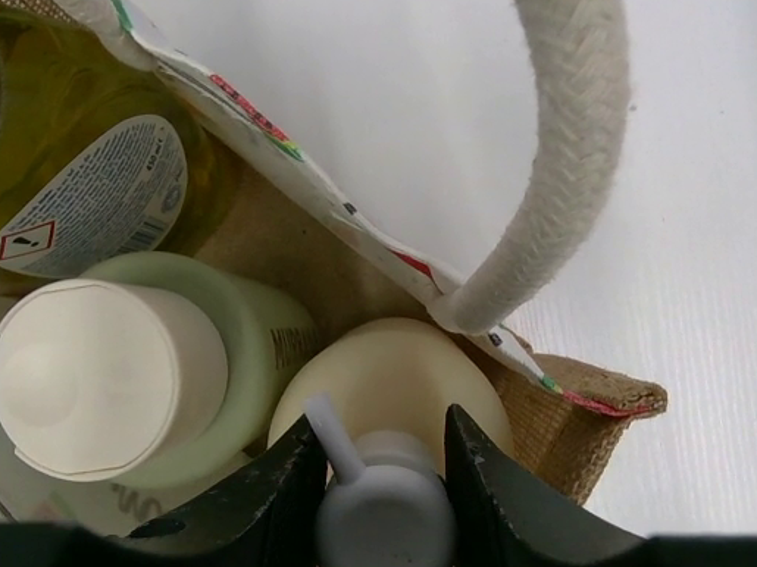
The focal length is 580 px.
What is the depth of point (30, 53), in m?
0.14
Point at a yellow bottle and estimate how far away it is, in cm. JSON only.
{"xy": [69, 162], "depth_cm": 16.1}
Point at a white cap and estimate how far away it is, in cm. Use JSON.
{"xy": [109, 373], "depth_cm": 13.3}
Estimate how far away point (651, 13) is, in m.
0.28
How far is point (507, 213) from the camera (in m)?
0.28
